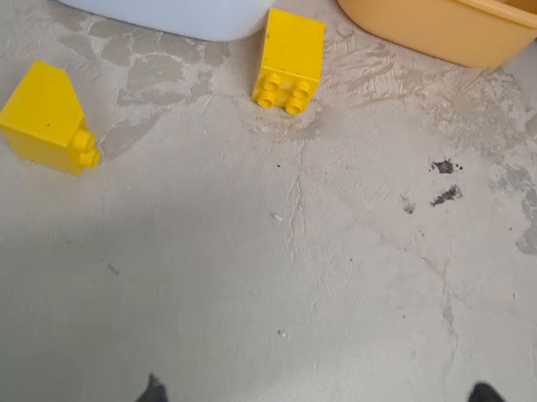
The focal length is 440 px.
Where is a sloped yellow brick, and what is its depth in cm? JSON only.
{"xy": [45, 121], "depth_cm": 18.3}
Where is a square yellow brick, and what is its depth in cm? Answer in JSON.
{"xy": [288, 58], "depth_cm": 23.2}
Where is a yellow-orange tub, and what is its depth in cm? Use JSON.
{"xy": [449, 28], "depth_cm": 26.9}
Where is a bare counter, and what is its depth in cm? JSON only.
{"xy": [326, 261], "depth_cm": 22.8}
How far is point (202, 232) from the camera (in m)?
0.216
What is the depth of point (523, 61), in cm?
33.6
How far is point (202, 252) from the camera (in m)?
0.211
